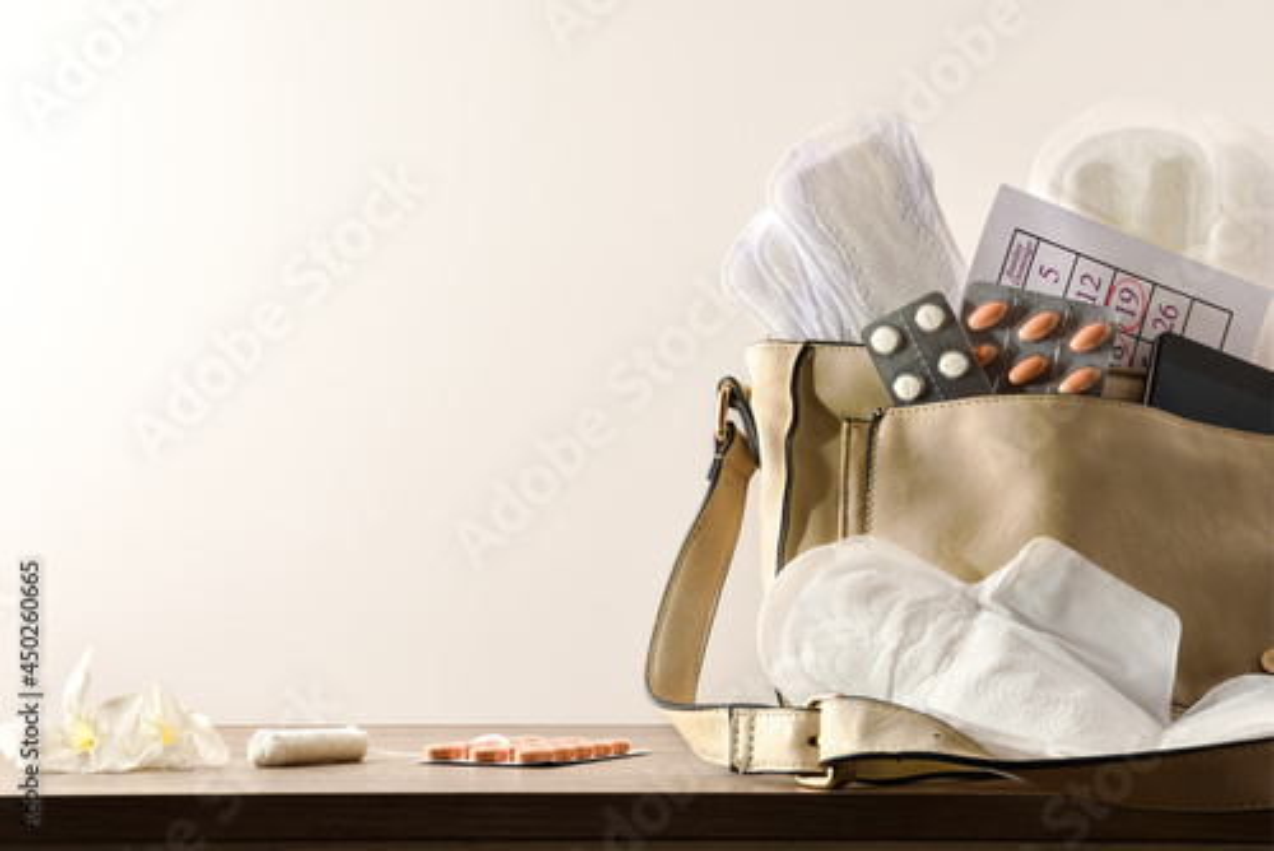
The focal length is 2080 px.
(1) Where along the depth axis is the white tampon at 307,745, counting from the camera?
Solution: 85.7 centimetres
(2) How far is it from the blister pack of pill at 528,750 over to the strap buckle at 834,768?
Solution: 14.8 centimetres
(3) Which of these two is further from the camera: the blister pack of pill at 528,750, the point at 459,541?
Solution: The point at 459,541
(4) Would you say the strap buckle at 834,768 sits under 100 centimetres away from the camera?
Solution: Yep
